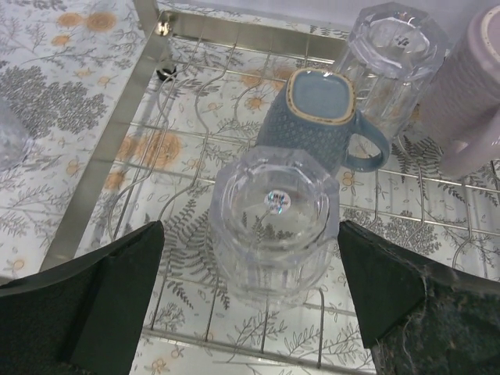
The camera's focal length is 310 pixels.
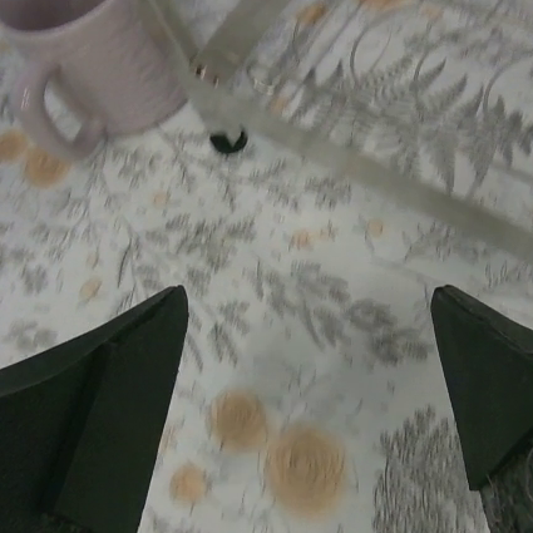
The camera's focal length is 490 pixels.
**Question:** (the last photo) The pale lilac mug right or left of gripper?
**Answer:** Left

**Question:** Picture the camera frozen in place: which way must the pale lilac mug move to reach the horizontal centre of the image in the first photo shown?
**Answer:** Left

